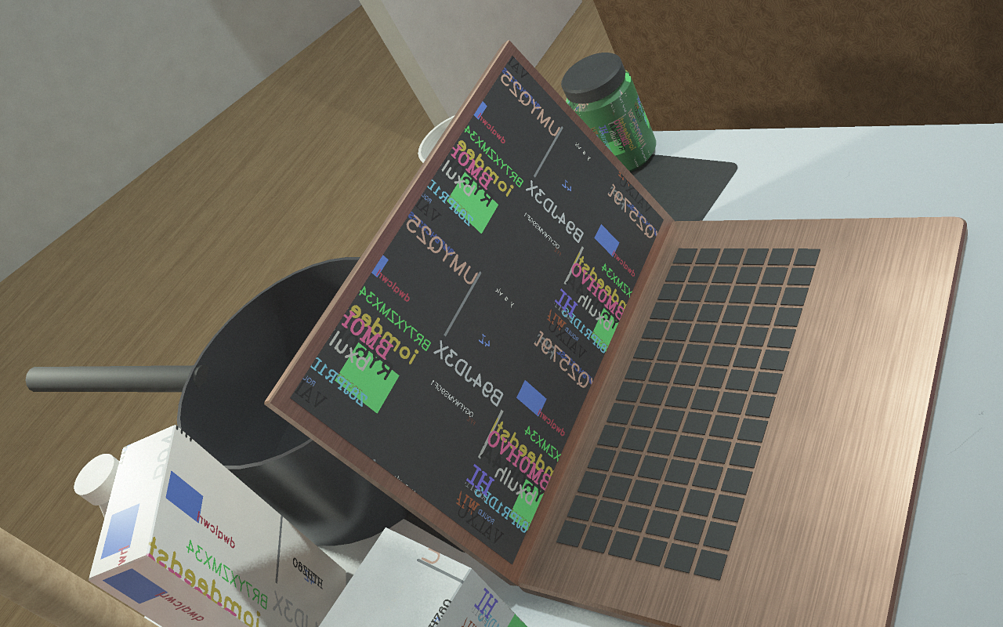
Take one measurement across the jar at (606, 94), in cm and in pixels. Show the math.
Physical span ≈ 10.6 cm
Edge pixels: (577, 62), (655, 148)
Apparent span = √((655 - 577)² + (148 - 62)²) = 116 px
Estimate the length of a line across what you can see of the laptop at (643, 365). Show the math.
Physical span ≈ 35.2 cm
Edge pixels: (361, 255), (922, 475)
Apparent span = √((922 - 361)² + (475 - 255)²) = 603 px
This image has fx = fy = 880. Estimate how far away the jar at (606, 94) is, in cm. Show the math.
Distance from the camera = focal length · physical span / apparent span = 880 · 10.6 / 116 = 80.4 cm
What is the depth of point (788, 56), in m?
1.041
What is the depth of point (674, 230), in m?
0.720
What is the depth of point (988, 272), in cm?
58.0
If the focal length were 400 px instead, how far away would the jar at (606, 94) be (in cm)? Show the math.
Distance from the camera = focal length · physical span / apparent span = 400 · 10.6 / 116 = 36.6 cm
